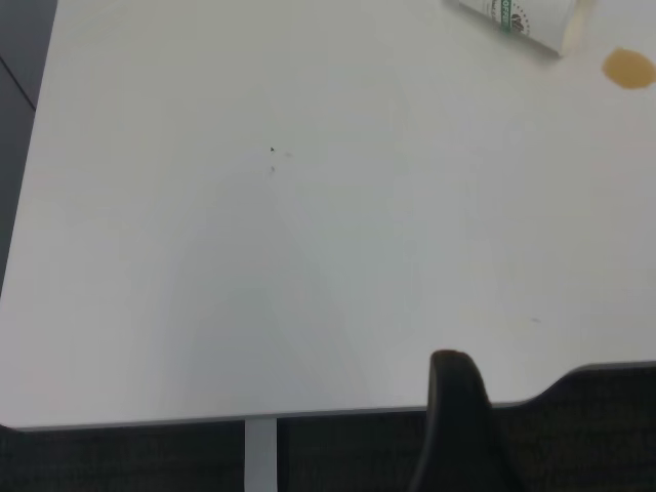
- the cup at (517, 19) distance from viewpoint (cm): 59
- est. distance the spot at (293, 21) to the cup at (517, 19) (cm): 22
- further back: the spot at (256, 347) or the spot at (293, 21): spot at (293, 21)
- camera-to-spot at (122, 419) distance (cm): 47
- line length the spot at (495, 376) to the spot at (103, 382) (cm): 30
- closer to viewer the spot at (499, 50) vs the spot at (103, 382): spot at (103, 382)
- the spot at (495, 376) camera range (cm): 48
